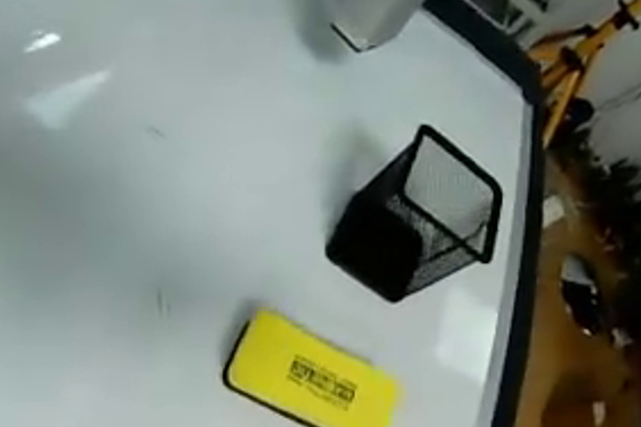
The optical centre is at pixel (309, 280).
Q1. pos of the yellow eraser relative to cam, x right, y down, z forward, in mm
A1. (-12, 55, 281)

